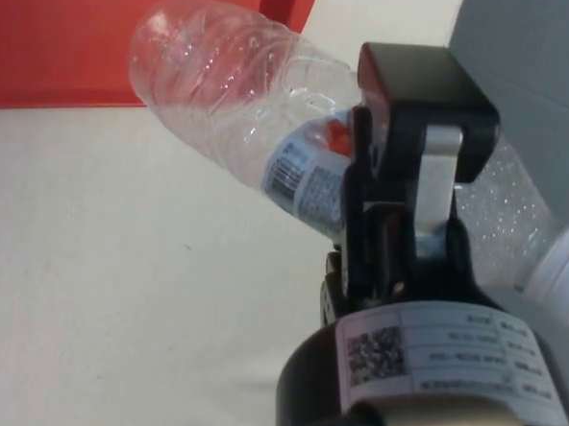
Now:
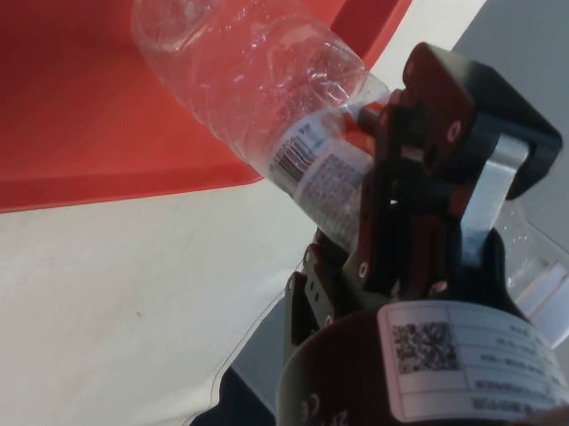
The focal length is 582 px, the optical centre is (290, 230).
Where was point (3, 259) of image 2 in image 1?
[19, 166]
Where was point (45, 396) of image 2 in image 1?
[121, 321]
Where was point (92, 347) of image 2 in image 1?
[151, 277]
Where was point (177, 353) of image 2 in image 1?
[260, 306]
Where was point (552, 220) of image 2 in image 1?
out of view
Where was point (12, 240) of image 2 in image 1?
[19, 148]
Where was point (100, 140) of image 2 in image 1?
[63, 57]
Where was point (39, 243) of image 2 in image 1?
[47, 155]
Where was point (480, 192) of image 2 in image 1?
moved
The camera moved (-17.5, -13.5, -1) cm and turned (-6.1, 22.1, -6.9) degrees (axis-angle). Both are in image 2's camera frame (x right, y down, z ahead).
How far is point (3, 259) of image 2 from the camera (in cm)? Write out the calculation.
In image 1: (19, 166)
Lens distortion: small
Without the rotation = (19, 166) rotated by (6.1, -22.1, 6.9) degrees = (-329, 8)
Shift in x = -329 - 3 = -332 px
Pixels from centre = -329 - 290 = -619 px
Depth = (focal length * move right - pixels from centre * move ahead) / shift = (582 * (-17.5) - (-619) * (-1)) / (-332) = (-10185 - 619) / (-332) = -10804 / (-332) = 32.5 cm
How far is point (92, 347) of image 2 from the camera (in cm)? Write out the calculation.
In image 1: (151, 277)
Lens distortion: small
Without the rotation = (151, 277) rotated by (6.1, -22.1, 6.9) degrees = (-127, 182)
Shift in x = -127 - 92 = -219 px
Pixels from centre = -127 - 290 = -417 px
Depth = (focal length * move right - pixels from centre * move ahead) / shift = (582 * (-17.5) - (-417) * (-1)) / (-219) = (-10185 - 417) / (-219) = -10602 / (-219) = 48.4 cm
